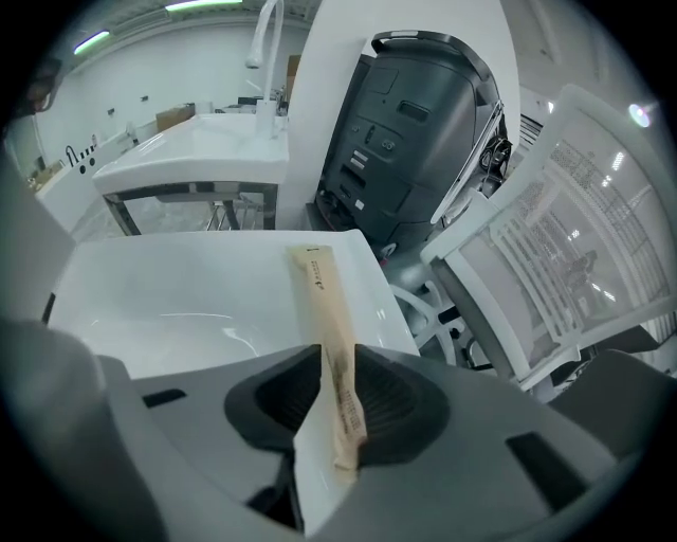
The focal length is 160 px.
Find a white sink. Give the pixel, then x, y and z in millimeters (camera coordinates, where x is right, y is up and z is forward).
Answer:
(201, 285), at (-119, -15, 115)

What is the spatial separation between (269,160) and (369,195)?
1.742ft

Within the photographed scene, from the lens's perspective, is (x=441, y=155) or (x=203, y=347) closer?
(x=203, y=347)

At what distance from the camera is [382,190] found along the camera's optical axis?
0.62m

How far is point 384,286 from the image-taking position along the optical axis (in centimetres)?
17.1

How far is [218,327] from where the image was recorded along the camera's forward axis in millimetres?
106

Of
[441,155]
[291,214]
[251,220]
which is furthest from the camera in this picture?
[291,214]

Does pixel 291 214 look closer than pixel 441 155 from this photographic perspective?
No

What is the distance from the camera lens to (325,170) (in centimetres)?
88.5

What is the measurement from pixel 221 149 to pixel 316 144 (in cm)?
54.5

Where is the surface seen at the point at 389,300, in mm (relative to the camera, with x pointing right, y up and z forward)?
(56, -33, 163)

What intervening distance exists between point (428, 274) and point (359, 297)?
39.26 inches

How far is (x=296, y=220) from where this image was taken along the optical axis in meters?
1.16

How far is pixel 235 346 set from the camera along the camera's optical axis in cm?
10.5

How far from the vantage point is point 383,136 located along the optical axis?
0.52 meters

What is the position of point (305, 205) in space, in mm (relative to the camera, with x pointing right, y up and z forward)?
(-218, 432, 1047)

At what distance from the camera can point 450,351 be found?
0.54m

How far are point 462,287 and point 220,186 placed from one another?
55.9cm
